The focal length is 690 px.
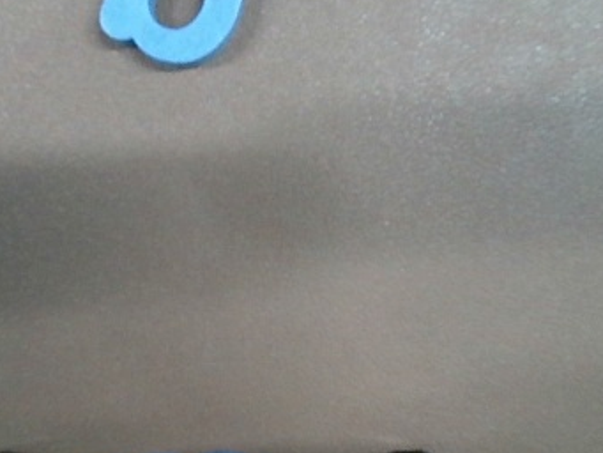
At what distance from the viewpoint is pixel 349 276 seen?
14.1 centimetres

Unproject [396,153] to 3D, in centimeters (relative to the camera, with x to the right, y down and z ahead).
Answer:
(1.9, -1.5, 13.8)

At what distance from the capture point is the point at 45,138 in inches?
5.24

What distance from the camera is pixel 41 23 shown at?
130 mm

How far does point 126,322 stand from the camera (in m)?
0.140

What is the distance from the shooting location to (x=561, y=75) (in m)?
0.138

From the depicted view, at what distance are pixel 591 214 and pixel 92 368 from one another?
107mm

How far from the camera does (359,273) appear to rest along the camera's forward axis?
14.1 cm

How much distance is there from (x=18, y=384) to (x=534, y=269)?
110 mm

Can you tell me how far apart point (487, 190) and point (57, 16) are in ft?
0.301

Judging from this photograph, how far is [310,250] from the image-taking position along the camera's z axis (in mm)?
140

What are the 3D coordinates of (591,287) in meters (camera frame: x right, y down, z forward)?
(0.059, 0.012, 0.145)

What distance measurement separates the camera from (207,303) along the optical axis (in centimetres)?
14.0

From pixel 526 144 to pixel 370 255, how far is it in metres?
0.038

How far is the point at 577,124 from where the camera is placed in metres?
0.140

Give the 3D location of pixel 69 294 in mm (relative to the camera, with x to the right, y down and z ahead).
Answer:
(-48, 14, 138)

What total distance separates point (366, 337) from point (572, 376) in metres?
0.044

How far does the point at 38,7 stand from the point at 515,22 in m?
0.093
